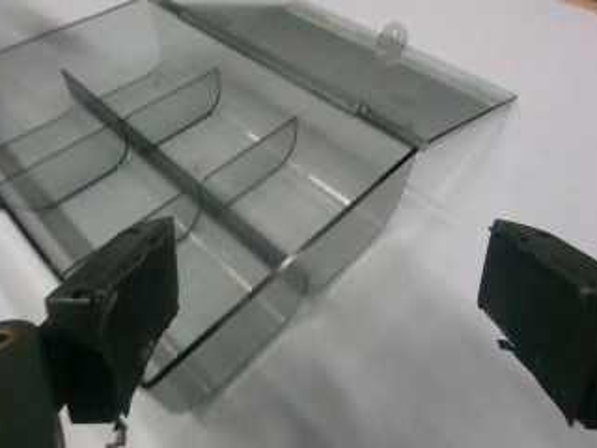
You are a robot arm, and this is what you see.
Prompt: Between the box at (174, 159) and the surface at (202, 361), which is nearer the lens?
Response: the surface at (202, 361)

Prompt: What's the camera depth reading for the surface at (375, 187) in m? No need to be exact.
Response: approx. 0.14 meters

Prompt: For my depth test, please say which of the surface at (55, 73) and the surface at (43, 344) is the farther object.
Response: the surface at (55, 73)

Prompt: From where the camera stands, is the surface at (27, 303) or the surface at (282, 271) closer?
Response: the surface at (282, 271)

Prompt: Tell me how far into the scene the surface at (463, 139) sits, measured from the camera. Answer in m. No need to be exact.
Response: approx. 0.23 meters

